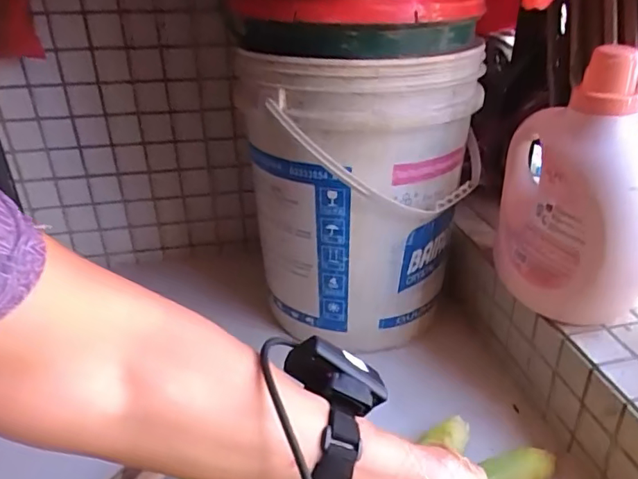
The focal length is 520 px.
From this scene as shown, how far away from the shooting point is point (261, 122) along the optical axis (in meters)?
0.629

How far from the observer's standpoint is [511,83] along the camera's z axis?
83.4 centimetres

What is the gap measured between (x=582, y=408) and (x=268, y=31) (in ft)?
1.710

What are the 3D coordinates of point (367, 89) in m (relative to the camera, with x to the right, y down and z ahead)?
(0.053, -0.161, 0.570)

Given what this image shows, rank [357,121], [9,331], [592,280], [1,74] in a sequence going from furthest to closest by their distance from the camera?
[1,74] > [357,121] > [592,280] > [9,331]

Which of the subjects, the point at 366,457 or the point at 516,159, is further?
the point at 516,159

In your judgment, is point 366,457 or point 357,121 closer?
point 366,457

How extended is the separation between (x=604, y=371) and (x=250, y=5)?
1.755 ft

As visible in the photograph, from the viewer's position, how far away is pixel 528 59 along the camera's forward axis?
775 mm

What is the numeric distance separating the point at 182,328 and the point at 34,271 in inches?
3.30

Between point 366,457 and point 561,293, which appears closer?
point 366,457

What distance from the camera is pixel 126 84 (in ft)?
2.799

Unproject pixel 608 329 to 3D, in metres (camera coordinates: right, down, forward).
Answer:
(0.326, 0.101, 0.581)

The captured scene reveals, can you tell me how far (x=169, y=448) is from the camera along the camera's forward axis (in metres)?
0.267

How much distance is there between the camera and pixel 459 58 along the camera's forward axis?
0.595 meters

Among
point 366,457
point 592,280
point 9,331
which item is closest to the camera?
point 9,331

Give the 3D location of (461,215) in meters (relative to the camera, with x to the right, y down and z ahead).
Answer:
(0.228, -0.038, 0.838)

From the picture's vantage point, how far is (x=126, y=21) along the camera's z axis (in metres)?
0.806

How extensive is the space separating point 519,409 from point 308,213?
1.207ft

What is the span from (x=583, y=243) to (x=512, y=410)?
275mm

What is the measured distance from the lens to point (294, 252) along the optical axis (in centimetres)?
71.2

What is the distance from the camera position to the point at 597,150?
508mm

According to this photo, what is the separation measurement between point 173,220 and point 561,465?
2.426 feet
